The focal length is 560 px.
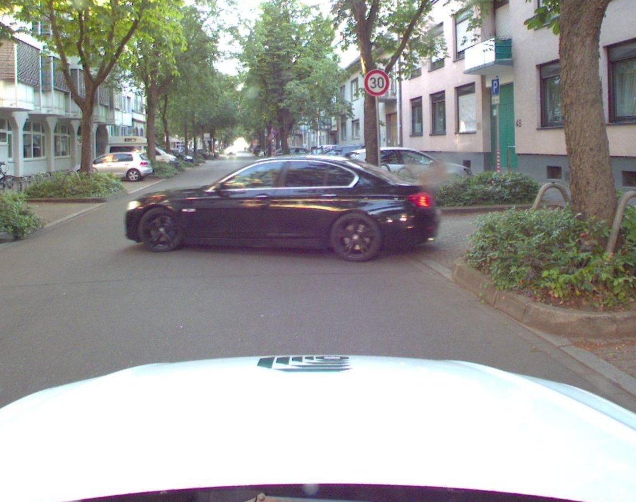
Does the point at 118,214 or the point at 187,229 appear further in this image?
the point at 118,214

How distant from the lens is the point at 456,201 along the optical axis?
12542 millimetres

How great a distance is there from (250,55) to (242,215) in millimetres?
26252

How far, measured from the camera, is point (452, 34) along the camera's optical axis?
22676 millimetres

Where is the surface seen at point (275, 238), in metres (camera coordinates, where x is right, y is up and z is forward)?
(-0.62, 0.22, 7.99)

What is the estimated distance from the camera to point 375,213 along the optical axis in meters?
7.57

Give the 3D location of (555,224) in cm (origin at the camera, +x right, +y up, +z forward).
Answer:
(239, 29, 583)

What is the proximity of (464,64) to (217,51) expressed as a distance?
1839cm

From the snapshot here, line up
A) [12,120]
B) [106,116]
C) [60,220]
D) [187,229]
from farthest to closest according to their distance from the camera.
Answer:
[106,116]
[12,120]
[60,220]
[187,229]

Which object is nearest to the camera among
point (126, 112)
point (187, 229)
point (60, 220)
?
point (187, 229)

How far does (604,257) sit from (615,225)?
0.50 metres

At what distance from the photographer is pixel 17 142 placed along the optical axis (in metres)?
26.1

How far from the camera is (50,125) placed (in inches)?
1199

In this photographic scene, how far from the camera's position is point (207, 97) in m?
41.1

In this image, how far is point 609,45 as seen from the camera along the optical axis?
1342 cm

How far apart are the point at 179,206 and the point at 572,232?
528 cm

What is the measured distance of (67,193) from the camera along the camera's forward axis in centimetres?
1703

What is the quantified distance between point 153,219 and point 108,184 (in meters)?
10.7

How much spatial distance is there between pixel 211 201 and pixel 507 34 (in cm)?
1552

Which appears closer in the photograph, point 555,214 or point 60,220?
point 555,214

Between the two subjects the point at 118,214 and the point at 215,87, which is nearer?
the point at 118,214

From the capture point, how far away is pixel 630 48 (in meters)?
12.7

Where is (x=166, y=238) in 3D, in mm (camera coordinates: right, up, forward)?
(-2305, 211, 8457)
